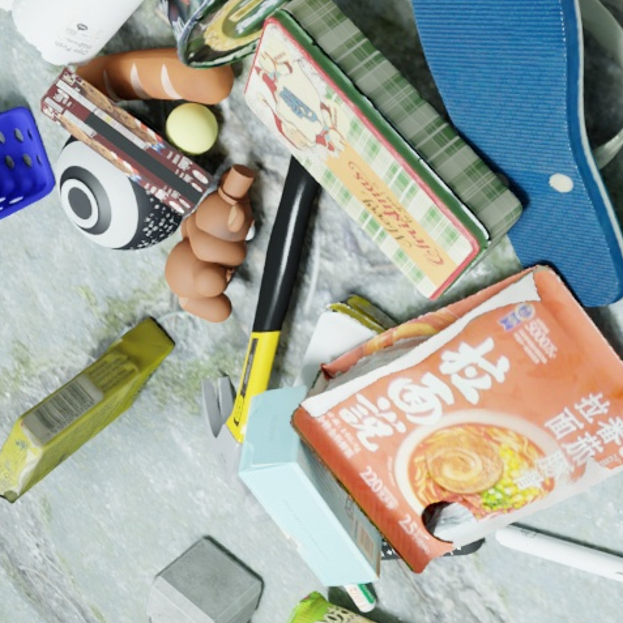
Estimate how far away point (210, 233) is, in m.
0.922
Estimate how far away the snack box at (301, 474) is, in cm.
94.2
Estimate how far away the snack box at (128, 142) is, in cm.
93.6
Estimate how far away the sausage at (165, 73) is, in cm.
93.2
